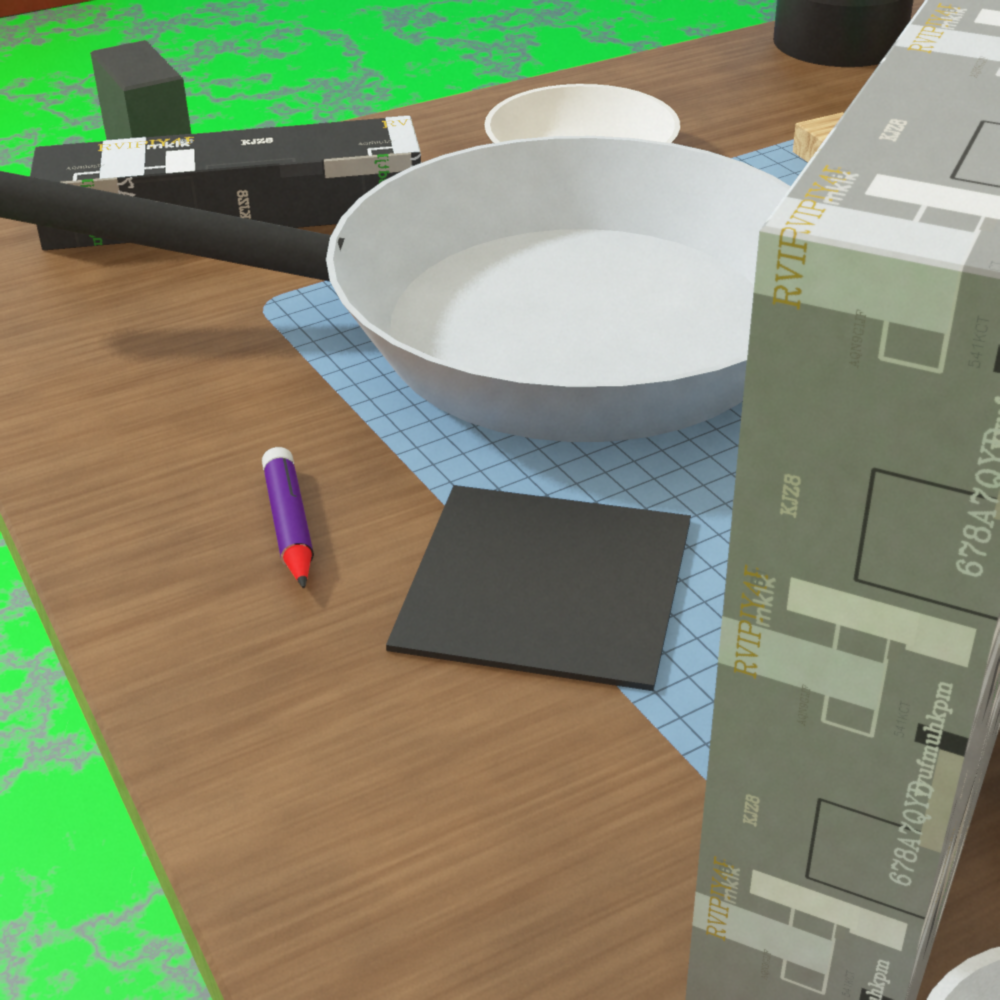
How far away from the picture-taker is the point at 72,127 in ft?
9.813

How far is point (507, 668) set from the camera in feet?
1.843

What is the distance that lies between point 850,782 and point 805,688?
0.026 m

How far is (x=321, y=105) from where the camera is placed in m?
3.054

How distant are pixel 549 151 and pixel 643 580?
0.309 m

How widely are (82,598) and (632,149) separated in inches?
15.18

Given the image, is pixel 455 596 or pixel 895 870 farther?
pixel 455 596

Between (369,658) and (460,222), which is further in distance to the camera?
(460,222)

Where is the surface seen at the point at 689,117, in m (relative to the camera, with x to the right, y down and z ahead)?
(0.116, -0.233, 0.940)

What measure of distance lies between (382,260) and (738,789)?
470 mm

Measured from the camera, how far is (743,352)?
2.367 ft

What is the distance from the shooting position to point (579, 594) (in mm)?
589

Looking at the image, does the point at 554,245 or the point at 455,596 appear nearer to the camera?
the point at 455,596

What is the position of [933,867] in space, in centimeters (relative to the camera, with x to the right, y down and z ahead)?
(9.3, 7.9, 33.1)

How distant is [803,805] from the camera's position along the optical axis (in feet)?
1.109

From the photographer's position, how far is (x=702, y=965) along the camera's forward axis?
387mm

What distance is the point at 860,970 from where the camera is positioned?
361mm

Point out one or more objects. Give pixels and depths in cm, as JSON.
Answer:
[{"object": "box", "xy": [238, 171], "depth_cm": 81.0}, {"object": "pan", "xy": [512, 275], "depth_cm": 78.2}]
